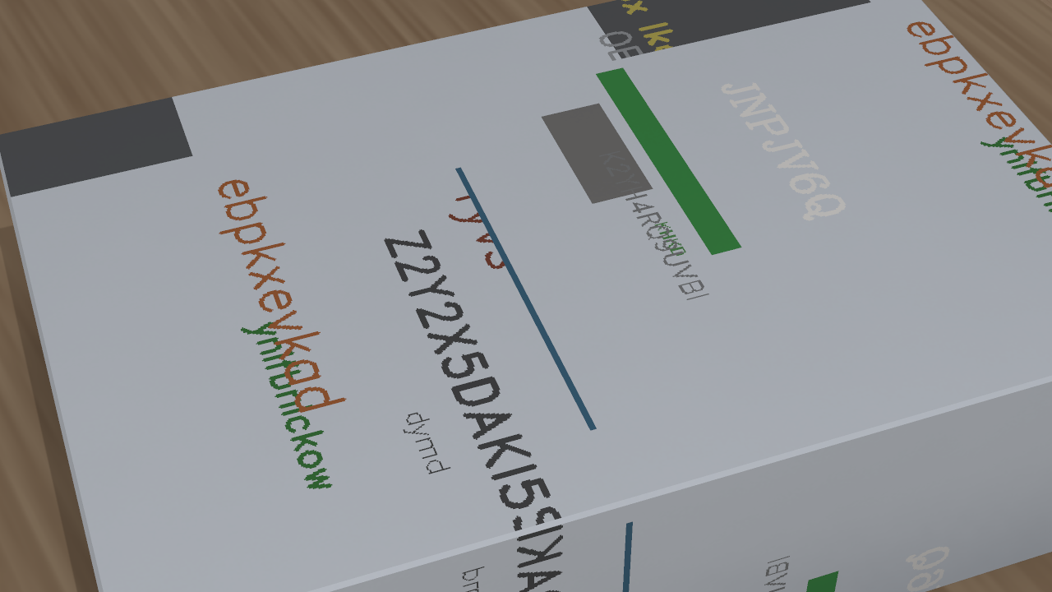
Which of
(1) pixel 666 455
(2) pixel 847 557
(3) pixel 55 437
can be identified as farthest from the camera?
(3) pixel 55 437

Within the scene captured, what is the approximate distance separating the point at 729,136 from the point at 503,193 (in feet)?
0.178

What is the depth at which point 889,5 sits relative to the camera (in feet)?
1.435

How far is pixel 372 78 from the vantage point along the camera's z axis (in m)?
0.418

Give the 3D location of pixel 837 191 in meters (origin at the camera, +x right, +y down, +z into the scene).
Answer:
(0.068, -0.023, 0.388)

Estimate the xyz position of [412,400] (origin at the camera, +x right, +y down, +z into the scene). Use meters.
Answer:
(-0.022, 0.020, 0.345)

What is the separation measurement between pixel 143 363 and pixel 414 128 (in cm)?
8.9

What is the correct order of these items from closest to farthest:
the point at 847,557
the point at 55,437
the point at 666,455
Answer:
the point at 666,455
the point at 847,557
the point at 55,437

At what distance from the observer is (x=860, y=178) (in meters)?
0.391

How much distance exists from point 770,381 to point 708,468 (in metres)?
0.026

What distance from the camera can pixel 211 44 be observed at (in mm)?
531

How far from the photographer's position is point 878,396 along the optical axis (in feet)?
1.130

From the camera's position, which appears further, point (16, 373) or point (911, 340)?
point (16, 373)

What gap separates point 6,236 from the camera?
1.545ft

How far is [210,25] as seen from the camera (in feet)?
1.765

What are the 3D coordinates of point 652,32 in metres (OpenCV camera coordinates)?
(0.030, -0.064, 0.430)

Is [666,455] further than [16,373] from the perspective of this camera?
No

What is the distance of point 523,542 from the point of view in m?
0.323

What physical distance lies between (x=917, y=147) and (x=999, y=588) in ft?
0.323

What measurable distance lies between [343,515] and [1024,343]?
0.457 ft

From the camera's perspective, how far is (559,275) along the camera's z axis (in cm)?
36.9

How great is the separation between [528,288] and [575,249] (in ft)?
0.050

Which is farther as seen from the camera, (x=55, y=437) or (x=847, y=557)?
(x=55, y=437)
